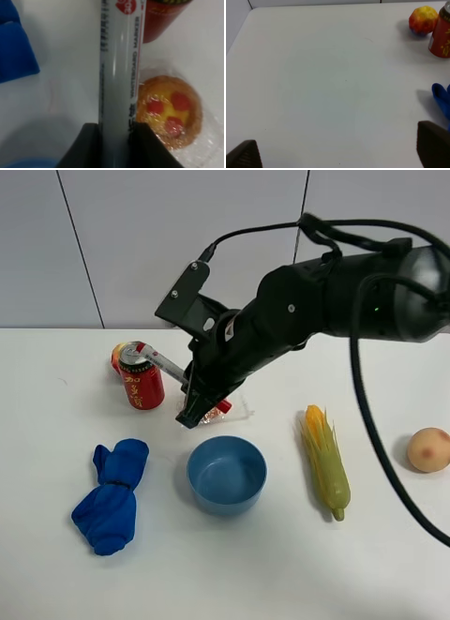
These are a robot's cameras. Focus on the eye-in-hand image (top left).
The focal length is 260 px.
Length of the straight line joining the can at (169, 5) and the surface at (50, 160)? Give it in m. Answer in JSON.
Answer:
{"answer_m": 0.178}
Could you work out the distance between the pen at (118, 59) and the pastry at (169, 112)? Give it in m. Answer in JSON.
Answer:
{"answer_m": 0.169}
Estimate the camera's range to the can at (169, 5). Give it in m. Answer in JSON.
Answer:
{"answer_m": 0.206}
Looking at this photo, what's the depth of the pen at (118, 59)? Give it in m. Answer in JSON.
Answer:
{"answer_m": 0.094}
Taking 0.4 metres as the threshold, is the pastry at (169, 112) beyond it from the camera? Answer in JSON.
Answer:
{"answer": false}
